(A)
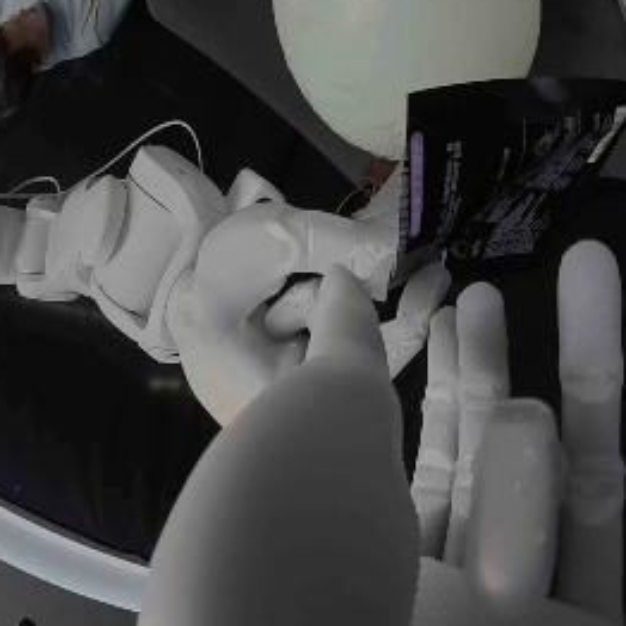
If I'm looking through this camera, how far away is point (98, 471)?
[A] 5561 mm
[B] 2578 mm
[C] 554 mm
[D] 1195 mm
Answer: [D] 1195 mm
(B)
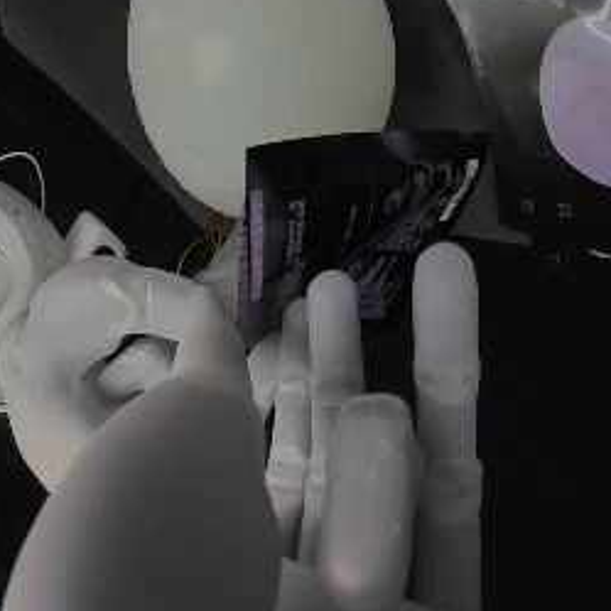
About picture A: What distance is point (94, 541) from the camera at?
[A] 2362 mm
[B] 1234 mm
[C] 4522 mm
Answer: [B] 1234 mm
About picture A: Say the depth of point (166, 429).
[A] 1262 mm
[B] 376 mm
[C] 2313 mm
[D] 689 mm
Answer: [A] 1262 mm
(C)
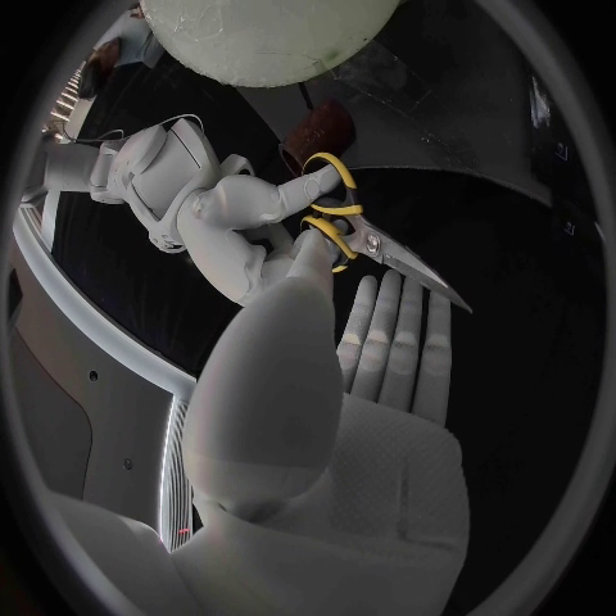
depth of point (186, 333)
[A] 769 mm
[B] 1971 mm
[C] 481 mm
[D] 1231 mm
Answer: [D] 1231 mm
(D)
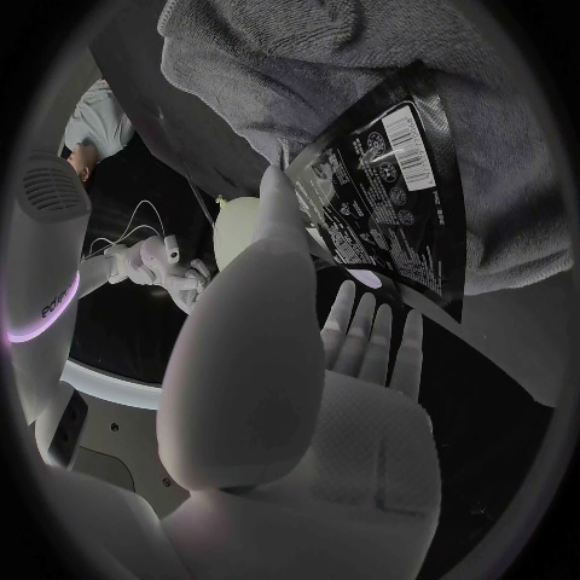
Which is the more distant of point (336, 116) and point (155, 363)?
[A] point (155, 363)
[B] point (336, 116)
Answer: [A] point (155, 363)
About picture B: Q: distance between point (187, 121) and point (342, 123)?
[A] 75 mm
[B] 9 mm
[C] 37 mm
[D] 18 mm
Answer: [A] 75 mm
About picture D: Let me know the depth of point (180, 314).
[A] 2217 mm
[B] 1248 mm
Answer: [B] 1248 mm
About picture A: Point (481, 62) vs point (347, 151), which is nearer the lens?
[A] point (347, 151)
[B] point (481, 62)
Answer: [B] point (481, 62)
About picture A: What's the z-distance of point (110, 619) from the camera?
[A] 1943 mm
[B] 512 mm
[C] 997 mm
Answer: [C] 997 mm
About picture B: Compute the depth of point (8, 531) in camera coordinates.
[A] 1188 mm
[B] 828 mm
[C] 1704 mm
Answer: [B] 828 mm
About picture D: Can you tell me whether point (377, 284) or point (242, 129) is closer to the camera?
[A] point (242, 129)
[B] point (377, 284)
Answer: [A] point (242, 129)
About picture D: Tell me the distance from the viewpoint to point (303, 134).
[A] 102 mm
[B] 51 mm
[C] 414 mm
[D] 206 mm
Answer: [A] 102 mm
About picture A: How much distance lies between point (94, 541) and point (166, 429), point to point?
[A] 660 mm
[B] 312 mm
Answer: [A] 660 mm
